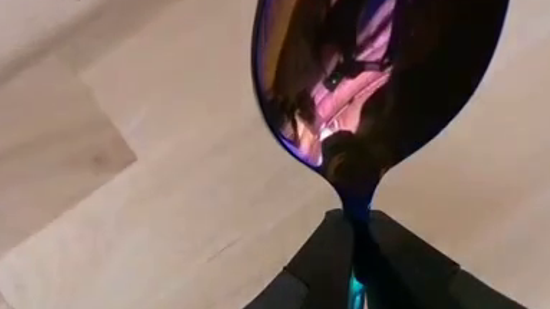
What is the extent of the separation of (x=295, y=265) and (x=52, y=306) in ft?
0.404

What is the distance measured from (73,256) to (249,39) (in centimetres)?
9.3

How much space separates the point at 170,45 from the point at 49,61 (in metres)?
0.038

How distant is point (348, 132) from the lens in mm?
95

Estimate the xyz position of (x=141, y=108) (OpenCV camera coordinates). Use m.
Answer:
(-0.043, -0.015, 0.153)

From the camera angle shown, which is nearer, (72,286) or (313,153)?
(313,153)

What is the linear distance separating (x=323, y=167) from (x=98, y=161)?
0.296 feet

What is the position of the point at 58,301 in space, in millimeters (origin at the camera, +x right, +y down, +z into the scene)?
(-73, 50, 164)

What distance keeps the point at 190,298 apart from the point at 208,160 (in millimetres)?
49

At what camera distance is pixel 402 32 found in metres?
0.090

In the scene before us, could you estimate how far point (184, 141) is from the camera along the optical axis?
15.5cm

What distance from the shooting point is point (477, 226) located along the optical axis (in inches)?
6.21

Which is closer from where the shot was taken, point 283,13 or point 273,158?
point 283,13

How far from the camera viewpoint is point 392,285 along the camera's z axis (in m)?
0.074

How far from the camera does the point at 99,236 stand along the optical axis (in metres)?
0.160

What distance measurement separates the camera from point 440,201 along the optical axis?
0.157 metres

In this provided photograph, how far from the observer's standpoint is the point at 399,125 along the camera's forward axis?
9.5 cm

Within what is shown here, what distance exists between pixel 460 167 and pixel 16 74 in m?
0.148

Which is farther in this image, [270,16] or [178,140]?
[178,140]

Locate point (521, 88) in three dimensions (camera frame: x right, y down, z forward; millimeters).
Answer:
(84, -22, 150)

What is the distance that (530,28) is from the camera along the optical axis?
0.147 metres
